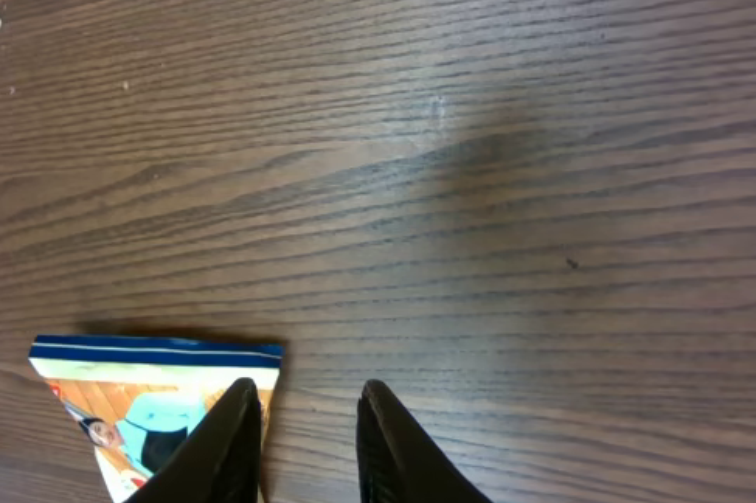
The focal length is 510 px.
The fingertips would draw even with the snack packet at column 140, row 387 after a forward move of 5.0 inches.
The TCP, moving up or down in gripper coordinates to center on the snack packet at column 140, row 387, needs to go 4.4 inches down.
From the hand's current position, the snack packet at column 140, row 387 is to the left.
